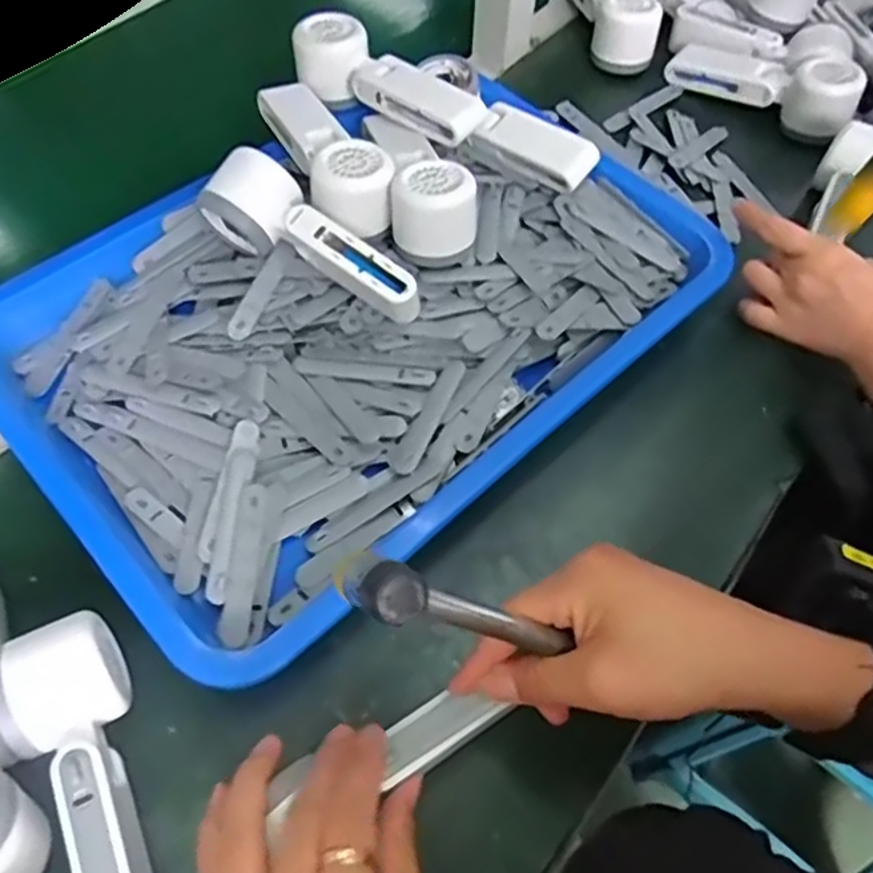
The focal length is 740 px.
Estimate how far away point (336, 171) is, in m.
0.52
